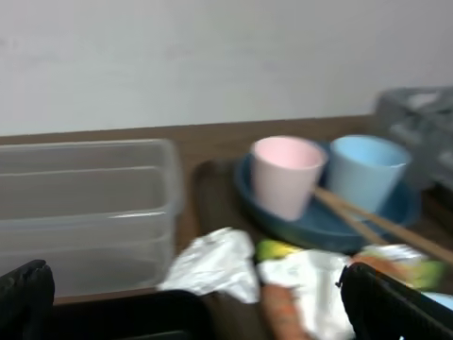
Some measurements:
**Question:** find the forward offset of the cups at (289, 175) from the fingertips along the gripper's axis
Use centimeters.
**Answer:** 20.8 cm.

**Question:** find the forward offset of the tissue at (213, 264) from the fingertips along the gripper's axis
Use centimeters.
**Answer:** 13.1 cm.

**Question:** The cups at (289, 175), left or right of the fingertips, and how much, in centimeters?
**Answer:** 9.4 cm right.

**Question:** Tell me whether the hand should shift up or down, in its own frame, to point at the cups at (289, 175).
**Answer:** Down.

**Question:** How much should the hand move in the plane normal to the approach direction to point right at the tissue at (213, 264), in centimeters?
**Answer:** 1.5 cm right, then 11.7 cm down.

